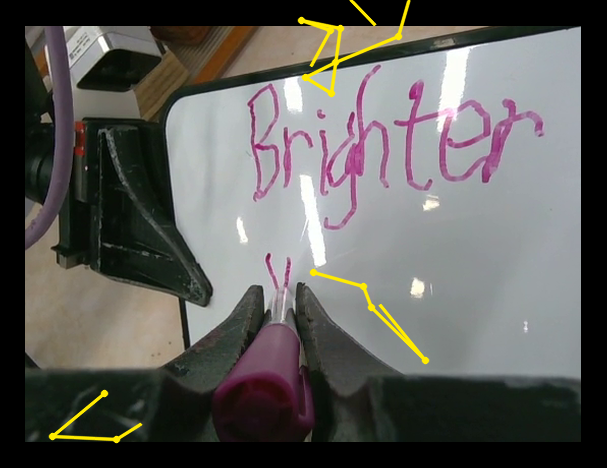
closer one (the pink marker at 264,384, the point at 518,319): pink marker at 264,384
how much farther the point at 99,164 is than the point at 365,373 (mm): 163
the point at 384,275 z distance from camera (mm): 189
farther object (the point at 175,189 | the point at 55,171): point at 175,189
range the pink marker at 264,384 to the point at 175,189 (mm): 209
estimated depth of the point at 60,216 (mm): 250
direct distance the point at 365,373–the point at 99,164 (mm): 223
